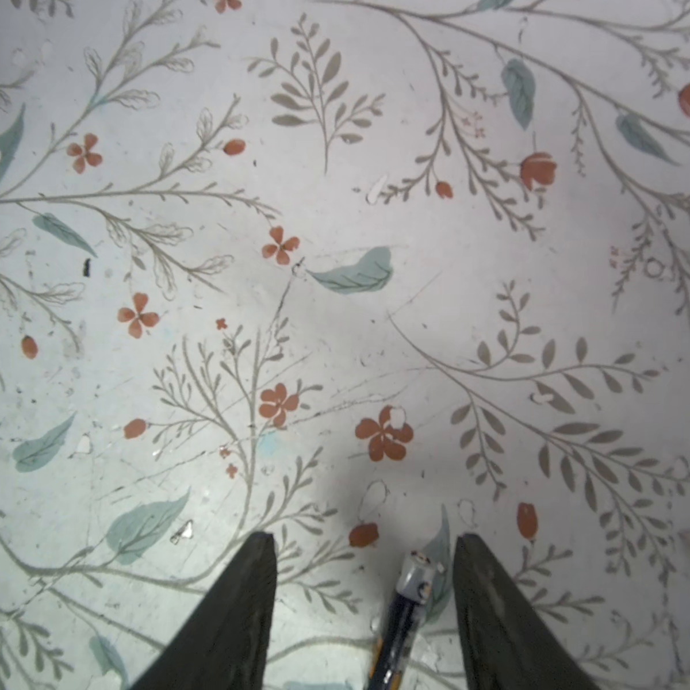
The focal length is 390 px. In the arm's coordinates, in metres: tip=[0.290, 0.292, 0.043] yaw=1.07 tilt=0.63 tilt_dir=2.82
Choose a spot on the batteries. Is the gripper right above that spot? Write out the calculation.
Batteries: pixel (404, 616)
Going straight down, the gripper lands at: (371, 522)
Offset right in the image ≈ 0.009 m
Offset up in the image ≈ -0.023 m
Image right, in the arm's axes = (cos(yaw), sin(yaw)) = (cos(1.07), sin(1.07)) = (0.480, 0.877)
Image up, in the arm's axes = (-sin(yaw), cos(yaw)) = (-0.877, 0.480)
Move = offset right × image right + offset up × image up = 0.009 × (0.480, 0.877) + (-0.023) × (-0.877, 0.480) = (0.024, -0.003) m
Goal = tip + move = (0.290, 0.292) + (0.024, -0.003) = (0.314, 0.289) m
Distance to move = √(0.024² + (-0.003)²) = 0.024 m
Lined up (within 0.02 m)? 0.024 ≥ 0.02, so no
